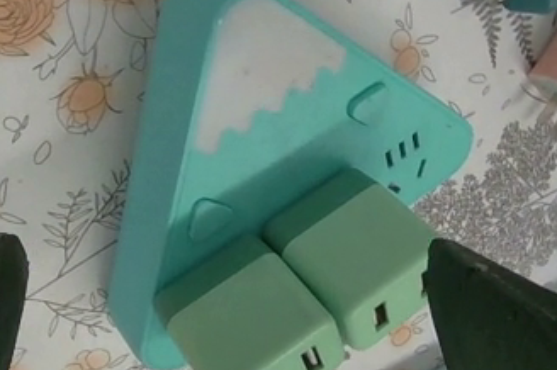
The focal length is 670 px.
**If the teal triangular plastic socket block at (x=208, y=189) stays put, which way does the green plug at (x=350, y=240) go to reach it, right or left?**
left

**Is the green plug at (x=350, y=240) narrow enough to fit between gripper fingers opened all the way to 0.017 m?**
No

